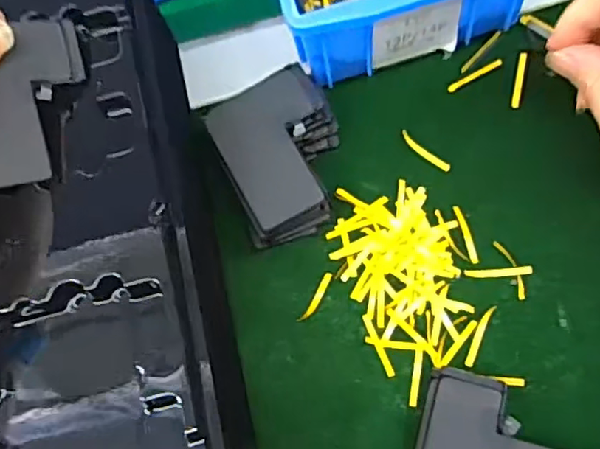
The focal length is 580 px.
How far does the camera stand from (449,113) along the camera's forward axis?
0.332 m

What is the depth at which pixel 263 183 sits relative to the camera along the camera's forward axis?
30.3cm

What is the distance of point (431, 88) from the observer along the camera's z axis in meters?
0.338

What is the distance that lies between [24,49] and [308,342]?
0.640 feet

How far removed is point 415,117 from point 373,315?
115 mm

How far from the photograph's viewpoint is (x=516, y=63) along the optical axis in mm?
335

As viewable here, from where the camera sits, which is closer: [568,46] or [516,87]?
[568,46]

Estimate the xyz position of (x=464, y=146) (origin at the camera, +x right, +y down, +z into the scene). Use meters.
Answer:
(0.091, -0.042, 0.324)

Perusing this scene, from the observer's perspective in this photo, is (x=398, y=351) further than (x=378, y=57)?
No

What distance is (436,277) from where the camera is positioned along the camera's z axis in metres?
0.299

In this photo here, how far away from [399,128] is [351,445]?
17.3 cm

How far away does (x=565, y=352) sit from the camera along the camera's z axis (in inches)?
11.00

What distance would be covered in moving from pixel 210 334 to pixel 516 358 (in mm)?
158

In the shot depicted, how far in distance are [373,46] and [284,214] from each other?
106 mm

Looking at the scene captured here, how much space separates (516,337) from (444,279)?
46 mm

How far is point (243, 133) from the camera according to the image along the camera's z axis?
1.038 ft

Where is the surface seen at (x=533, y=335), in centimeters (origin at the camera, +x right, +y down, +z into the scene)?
(11.8, 5.6, 28.6)

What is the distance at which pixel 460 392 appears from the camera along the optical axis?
26.7 cm

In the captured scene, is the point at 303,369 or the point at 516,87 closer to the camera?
the point at 303,369

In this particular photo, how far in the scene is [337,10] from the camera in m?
0.291

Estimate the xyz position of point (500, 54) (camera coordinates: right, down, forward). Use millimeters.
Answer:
(114, -95, 339)
